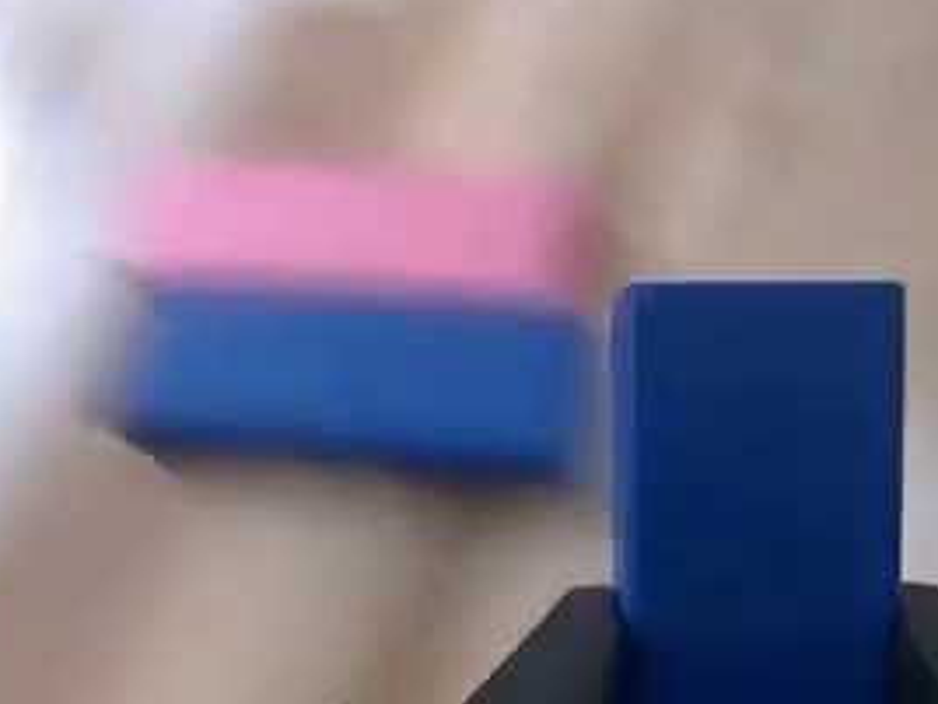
Operator: If this photo were rotated 180 degrees, which would then sit nearer the top edge, the blue block @ column 432, row 387 or the pink block @ column 344, row 229?
Robot: the blue block
Operator: If a waterline drawn on the image rose steadily from its bottom edge, which of the blue block @ column 432, row 387 or the pink block @ column 344, row 229 would it reach first?
Robot: the blue block
